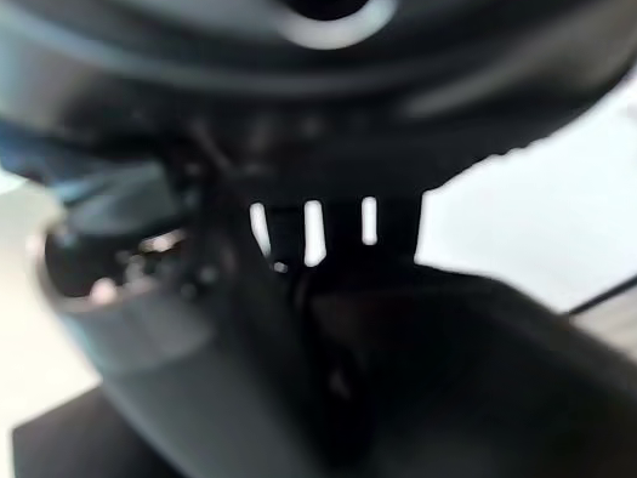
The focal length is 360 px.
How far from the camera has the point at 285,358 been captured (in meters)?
0.064

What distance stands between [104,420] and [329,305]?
0.157 ft

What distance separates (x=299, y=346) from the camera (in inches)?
2.67

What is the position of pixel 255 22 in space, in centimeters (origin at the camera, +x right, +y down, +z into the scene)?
(-0.8, -2.7, 4.9)

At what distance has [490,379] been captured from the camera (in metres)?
0.061

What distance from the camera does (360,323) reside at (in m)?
0.075

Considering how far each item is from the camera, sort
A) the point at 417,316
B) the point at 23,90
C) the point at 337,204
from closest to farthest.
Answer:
the point at 23,90, the point at 417,316, the point at 337,204

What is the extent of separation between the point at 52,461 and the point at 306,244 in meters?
0.093

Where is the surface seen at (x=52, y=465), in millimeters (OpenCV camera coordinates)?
(-44, 37, 60)

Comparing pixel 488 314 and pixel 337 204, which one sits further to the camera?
pixel 337 204

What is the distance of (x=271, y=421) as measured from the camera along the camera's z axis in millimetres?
61

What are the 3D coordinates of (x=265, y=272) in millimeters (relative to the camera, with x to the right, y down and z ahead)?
(-9, 6, 65)

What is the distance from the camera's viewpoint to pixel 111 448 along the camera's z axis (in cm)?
6.2

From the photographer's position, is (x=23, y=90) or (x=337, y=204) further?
(x=337, y=204)

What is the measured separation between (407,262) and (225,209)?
6.9cm

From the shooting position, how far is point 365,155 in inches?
2.55

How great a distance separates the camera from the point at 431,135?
0.202ft

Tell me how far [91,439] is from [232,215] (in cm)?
4.6

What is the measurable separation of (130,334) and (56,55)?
3.8 centimetres

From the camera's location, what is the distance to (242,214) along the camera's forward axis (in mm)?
66

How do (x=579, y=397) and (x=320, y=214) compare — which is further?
(x=320, y=214)

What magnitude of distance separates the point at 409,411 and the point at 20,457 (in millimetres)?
68

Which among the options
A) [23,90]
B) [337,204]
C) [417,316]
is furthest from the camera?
[337,204]
